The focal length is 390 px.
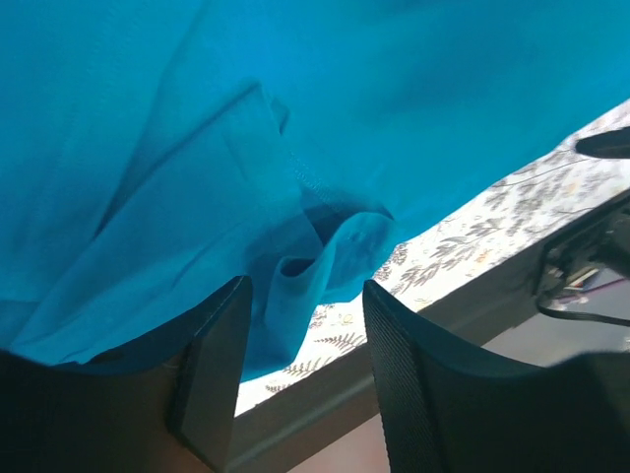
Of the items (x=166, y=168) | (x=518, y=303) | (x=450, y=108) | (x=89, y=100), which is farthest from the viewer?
(x=518, y=303)

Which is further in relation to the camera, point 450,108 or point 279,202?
point 450,108

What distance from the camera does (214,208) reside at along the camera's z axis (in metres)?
0.168

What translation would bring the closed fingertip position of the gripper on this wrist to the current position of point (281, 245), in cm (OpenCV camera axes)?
(-1.2, -1.5, 4.0)

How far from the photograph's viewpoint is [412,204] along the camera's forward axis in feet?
0.763

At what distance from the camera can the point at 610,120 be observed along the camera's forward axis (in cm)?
29.3

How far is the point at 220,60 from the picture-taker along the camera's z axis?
0.141 m

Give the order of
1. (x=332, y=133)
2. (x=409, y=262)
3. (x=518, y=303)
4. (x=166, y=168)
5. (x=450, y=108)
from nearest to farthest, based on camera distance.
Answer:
1. (x=166, y=168)
2. (x=332, y=133)
3. (x=450, y=108)
4. (x=409, y=262)
5. (x=518, y=303)

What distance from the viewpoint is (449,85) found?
19.8 cm

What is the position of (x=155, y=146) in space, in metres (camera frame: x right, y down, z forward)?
(-0.058, -0.035, 0.145)

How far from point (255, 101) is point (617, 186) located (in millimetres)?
377

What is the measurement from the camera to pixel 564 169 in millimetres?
301

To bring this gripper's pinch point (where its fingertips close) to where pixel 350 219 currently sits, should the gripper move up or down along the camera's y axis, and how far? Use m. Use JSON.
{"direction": "up", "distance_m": 0.028}

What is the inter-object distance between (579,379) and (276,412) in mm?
287

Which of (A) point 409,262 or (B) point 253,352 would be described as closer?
(B) point 253,352

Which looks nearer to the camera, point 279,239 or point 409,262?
point 279,239

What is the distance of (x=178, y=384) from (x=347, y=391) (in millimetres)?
281

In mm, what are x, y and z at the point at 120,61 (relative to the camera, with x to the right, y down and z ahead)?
(-60, -57, 123)

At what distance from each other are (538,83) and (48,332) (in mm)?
287

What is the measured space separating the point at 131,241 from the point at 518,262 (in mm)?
325

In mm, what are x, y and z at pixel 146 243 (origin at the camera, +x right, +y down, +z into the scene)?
(-67, 2, 160)

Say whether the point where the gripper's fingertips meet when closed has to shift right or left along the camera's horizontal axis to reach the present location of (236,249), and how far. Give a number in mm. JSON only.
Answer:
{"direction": "left", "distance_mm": 32}

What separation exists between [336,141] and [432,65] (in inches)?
2.39

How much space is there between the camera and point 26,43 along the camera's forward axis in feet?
0.363

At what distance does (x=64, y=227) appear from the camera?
14.3 centimetres

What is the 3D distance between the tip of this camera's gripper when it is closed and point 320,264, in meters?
0.029

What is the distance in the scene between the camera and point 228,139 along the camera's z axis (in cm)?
15.6
